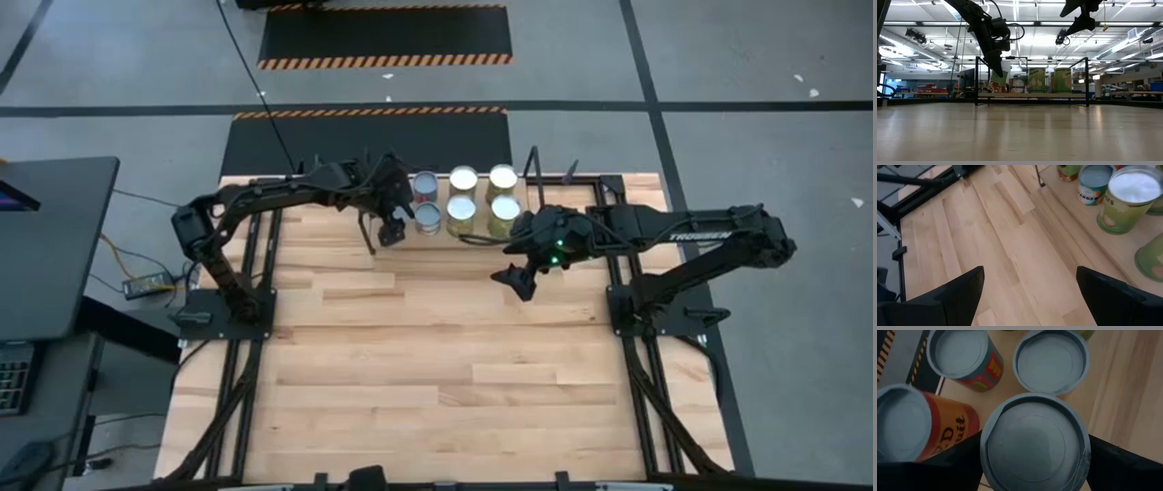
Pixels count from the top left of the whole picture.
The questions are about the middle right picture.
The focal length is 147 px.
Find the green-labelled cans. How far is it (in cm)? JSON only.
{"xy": [1127, 202], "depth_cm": 20.1}
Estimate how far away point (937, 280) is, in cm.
42.3
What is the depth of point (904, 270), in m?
0.476
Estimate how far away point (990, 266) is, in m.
0.389
